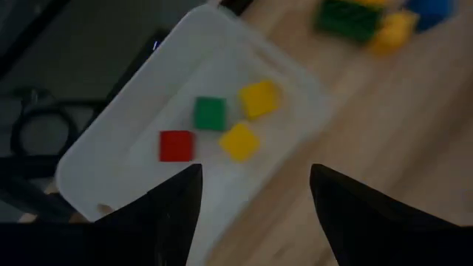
Scanning the image like a line of English text, which would you come to first, the blue block at (434, 14) or the yellow brick at (239, 141)?

The yellow brick.

Told to pick the object farther right in the photo, which should the robot choose: the blue block at (434, 14) or the yellow brick at (239, 141)?

The blue block.

